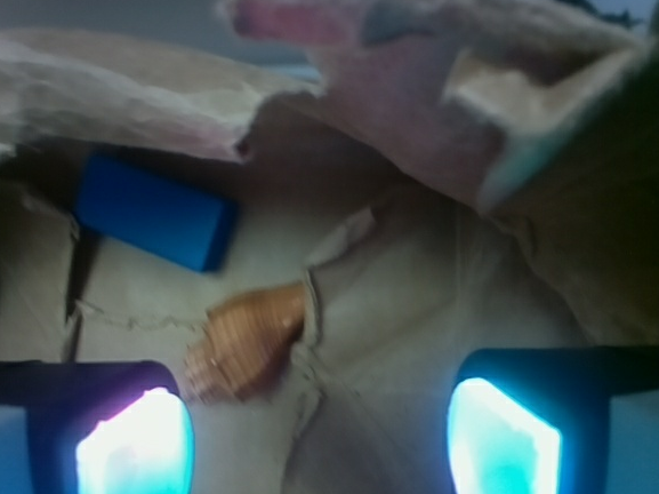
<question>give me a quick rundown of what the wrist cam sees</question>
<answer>The view looks down on a brown, crumpled paper-like surface with torn edges and raised folds. A rectangular block lies towards the left, and a ridged, spiral-looking shell sits near the middle, partly up against a torn edge. The two gripper fingers show at the bottom corners, with bright glowing patches on them.</answer>
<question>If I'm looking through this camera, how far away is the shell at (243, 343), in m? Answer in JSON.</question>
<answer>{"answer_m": 0.124}</answer>
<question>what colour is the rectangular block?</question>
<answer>Blue.</answer>
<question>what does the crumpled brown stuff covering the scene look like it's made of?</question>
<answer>It looks like brown paper or thin cardboard.</answer>
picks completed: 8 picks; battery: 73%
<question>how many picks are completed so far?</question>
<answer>8 picks have been completed.</answer>
